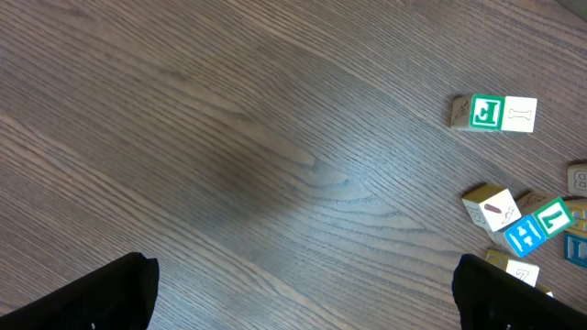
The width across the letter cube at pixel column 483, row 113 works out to 3.0 centimeters.
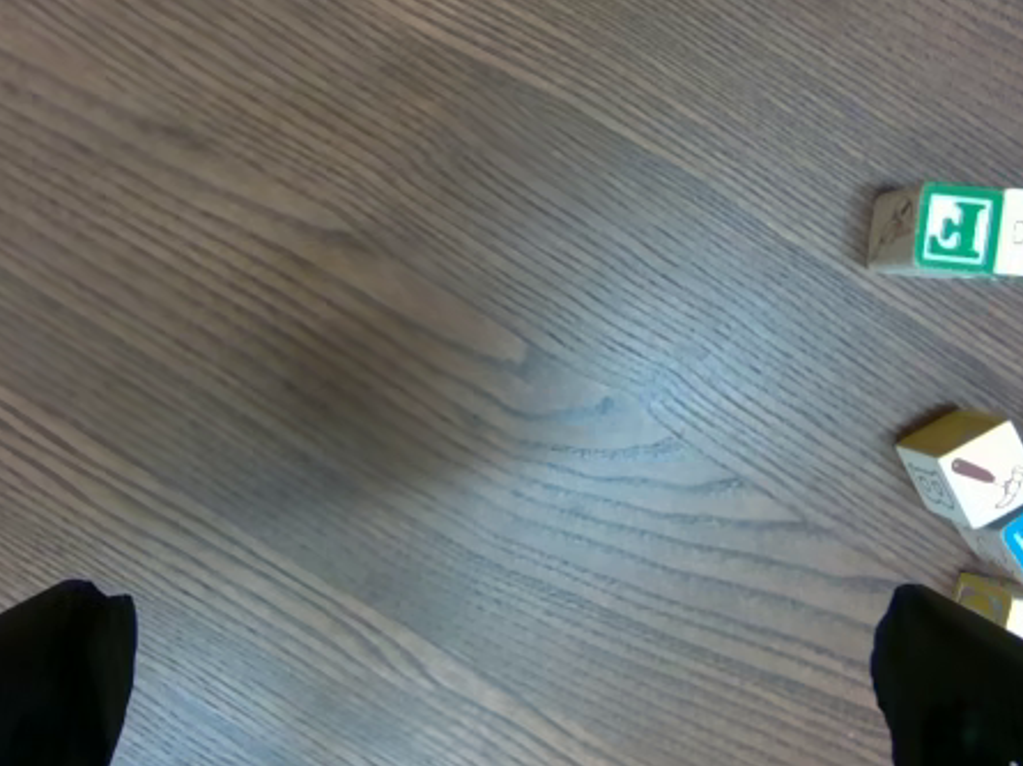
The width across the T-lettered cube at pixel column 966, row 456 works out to 3.9 centimeters.
